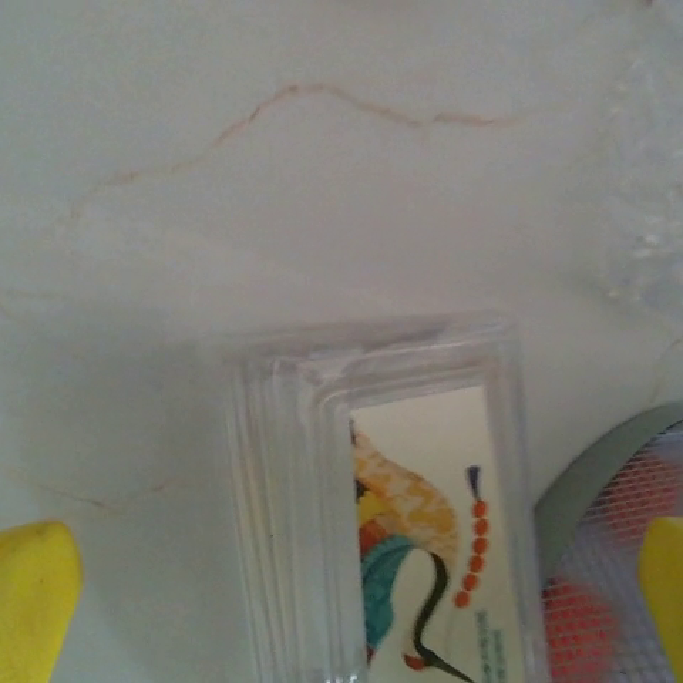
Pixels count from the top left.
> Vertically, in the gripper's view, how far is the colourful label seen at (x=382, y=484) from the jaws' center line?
In gripper coordinates, the vertical delta from the gripper's pointing axis to the colourful label seen at (x=382, y=484) is 1.3 centimeters up.
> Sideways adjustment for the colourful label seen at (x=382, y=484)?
Lining my fingers up with the colourful label seen at (x=382, y=484) takes a sideways move of 0.4 centimeters to the right.
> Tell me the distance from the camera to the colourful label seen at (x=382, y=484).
From the lens, the colourful label seen at (x=382, y=484) is about 8.8 centimeters away.
